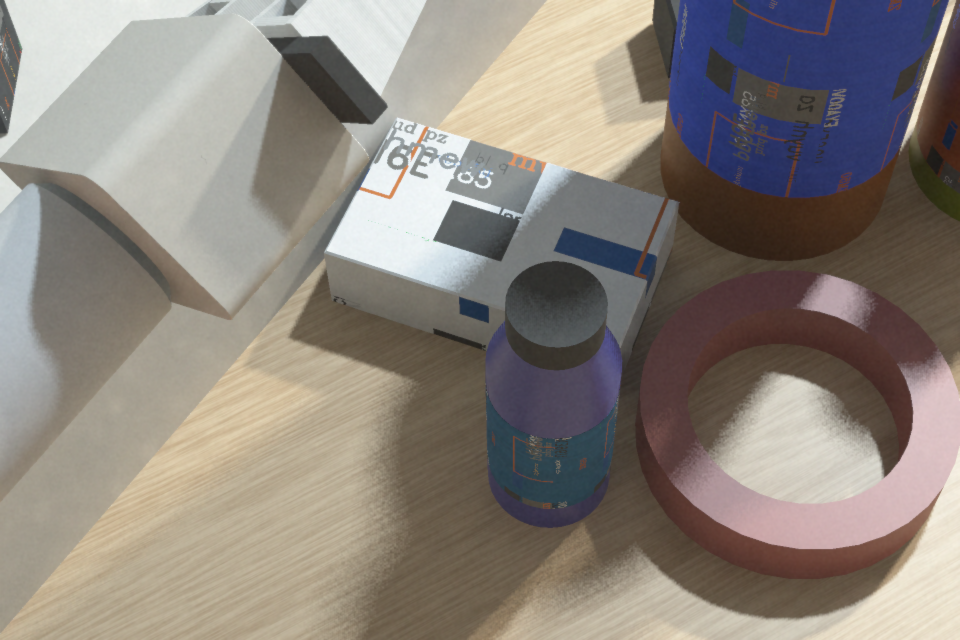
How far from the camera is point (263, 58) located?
13.27 inches

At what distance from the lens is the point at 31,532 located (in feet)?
1.722

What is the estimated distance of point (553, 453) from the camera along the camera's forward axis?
51.1 centimetres

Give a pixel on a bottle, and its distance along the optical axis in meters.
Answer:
(552,396), 0.488 meters

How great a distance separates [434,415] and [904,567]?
0.169 metres

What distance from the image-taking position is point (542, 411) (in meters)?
0.492

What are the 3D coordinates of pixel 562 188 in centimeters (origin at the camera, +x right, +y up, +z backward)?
(3.0, 4.8, -59.3)

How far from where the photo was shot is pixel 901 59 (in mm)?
528

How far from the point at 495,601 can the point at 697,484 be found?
0.077 m

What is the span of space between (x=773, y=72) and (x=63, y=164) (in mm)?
267

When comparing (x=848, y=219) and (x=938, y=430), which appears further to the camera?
(x=848, y=219)

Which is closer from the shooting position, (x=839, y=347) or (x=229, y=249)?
(x=229, y=249)

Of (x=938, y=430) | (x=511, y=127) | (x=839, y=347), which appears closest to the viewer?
(x=938, y=430)

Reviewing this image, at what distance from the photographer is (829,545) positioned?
1.725 feet

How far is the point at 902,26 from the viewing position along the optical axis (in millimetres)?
512

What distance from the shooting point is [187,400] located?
57.6 centimetres

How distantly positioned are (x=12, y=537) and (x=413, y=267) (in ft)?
0.534

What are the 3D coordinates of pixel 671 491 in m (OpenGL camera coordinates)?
(0.064, -0.057, -0.543)
